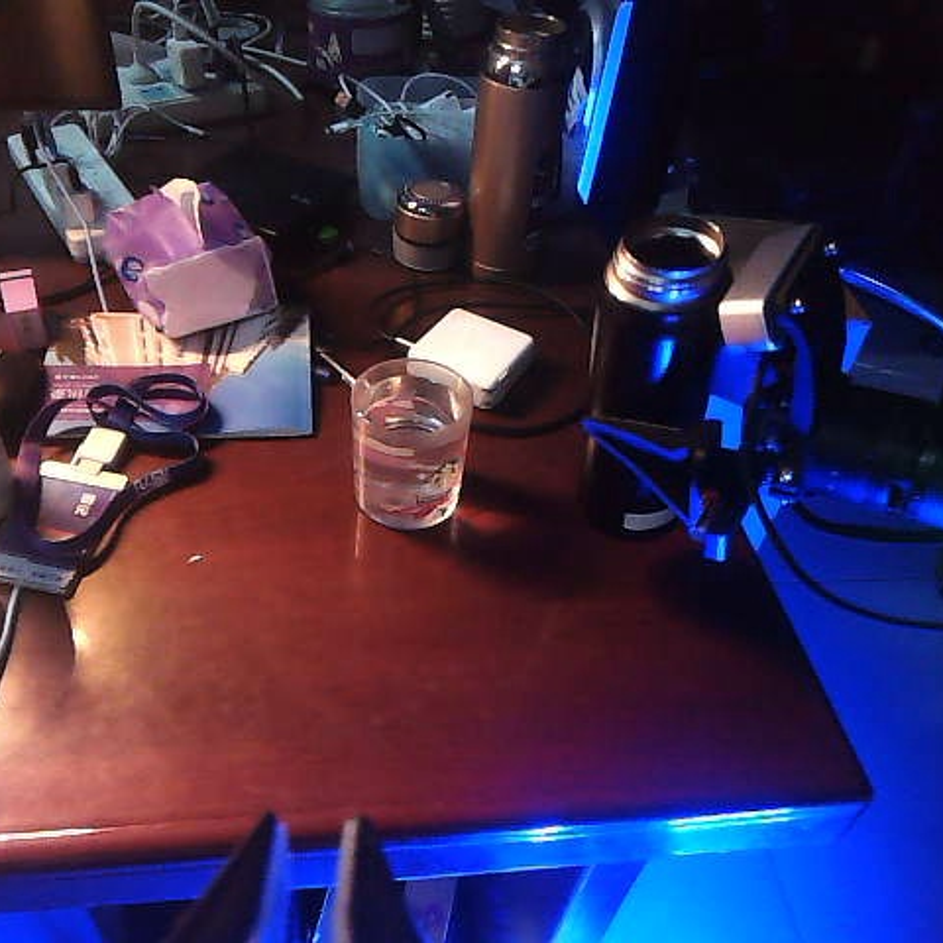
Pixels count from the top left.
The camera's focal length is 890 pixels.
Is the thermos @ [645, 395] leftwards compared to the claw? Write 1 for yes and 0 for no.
0
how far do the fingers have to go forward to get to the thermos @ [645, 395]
roughly 36.3 centimetres
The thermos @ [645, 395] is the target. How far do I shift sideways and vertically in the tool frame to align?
right by 13.3 centimetres, then down by 11.0 centimetres
